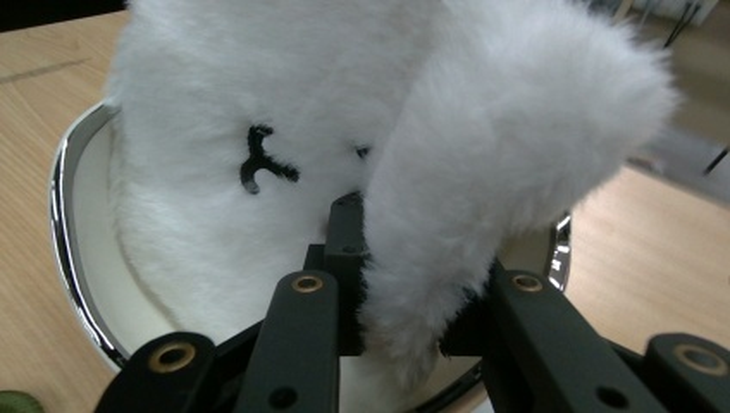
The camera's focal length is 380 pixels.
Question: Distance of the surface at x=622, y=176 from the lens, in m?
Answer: approximately 0.286m

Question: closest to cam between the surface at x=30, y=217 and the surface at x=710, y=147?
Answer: the surface at x=30, y=217

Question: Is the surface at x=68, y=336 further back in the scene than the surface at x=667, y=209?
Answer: nope

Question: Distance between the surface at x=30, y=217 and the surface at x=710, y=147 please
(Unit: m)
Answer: approximately 2.453m

